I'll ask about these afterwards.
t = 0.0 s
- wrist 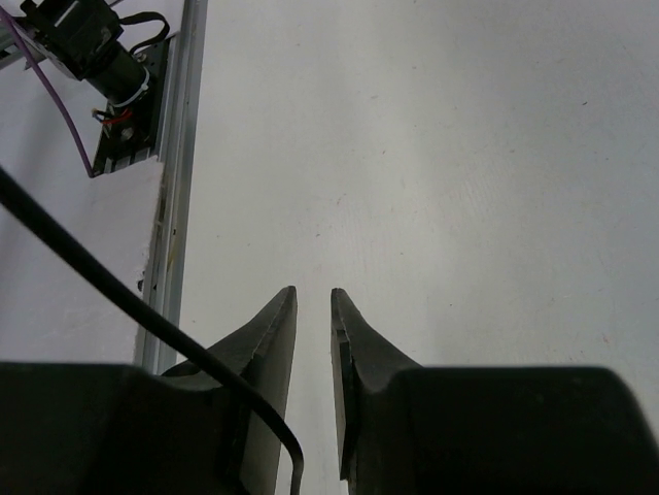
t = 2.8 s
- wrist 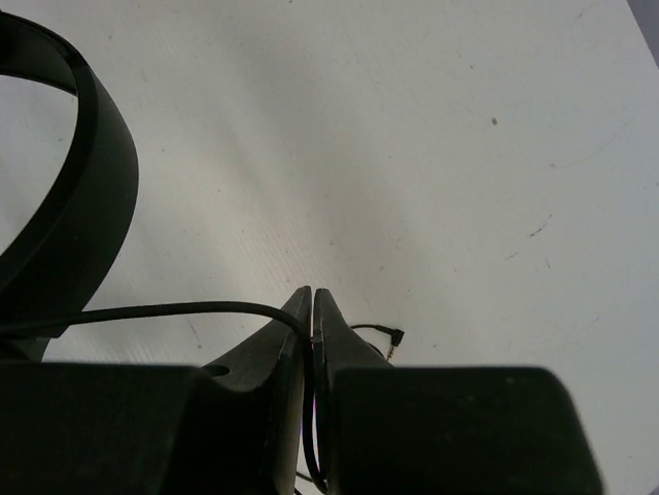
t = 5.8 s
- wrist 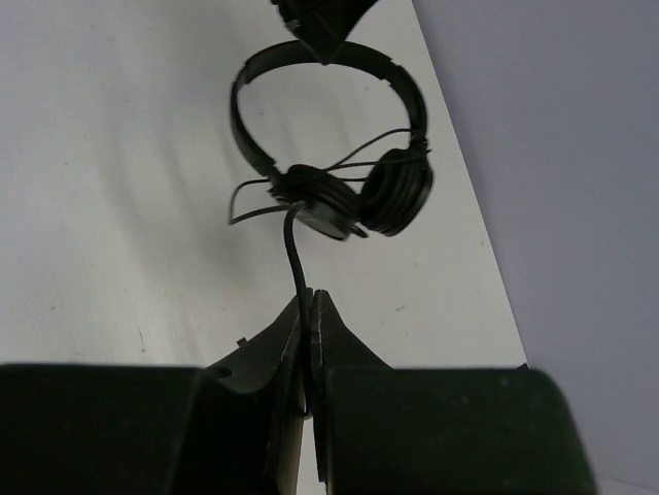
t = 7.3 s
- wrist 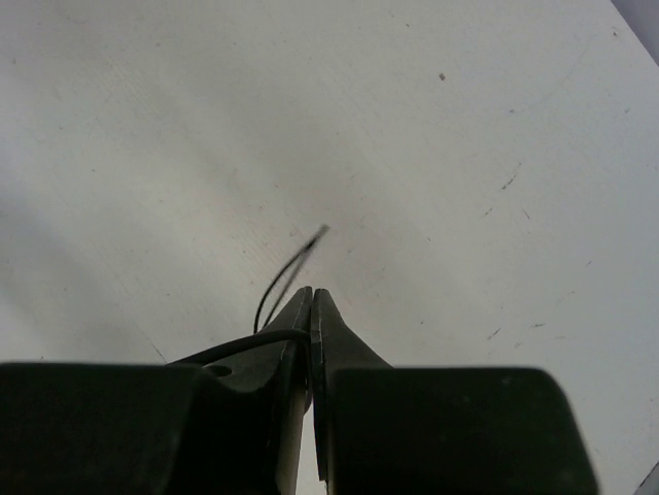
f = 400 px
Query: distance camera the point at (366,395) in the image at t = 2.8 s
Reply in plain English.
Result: I'd say 34 mm.
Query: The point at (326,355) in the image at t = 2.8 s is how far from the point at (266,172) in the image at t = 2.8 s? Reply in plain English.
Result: 262 mm
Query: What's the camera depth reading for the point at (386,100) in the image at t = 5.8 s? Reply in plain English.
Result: 606 mm.
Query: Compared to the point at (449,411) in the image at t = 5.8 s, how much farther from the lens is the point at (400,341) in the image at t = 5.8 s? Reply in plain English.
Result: Just about 494 mm.
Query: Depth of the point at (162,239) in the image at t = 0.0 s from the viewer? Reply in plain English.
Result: About 412 mm.
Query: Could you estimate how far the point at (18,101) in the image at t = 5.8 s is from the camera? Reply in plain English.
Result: 358 mm or so.
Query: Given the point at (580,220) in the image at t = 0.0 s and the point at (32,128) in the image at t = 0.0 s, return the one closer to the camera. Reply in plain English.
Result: I'd say the point at (580,220) in the image at t = 0.0 s.
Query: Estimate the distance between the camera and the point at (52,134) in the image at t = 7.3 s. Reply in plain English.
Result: Around 288 mm.
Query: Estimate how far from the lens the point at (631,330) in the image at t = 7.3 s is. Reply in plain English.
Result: Roughly 365 mm.
